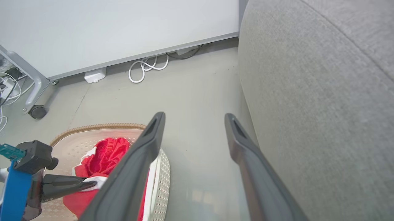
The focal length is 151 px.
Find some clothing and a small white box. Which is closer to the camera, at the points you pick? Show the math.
Clothing: at (104, 153), depth ≈ 34.5 cm
Small white box: at (94, 75), depth ≈ 71.8 cm
Comparison: 34.5 < 71.8
Closer: clothing
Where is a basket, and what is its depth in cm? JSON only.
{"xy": [102, 126], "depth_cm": 34.4}
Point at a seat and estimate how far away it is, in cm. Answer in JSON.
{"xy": [307, 92], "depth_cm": 13.5}
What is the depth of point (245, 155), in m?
0.072
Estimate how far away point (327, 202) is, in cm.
11.1
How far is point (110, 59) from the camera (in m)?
0.658
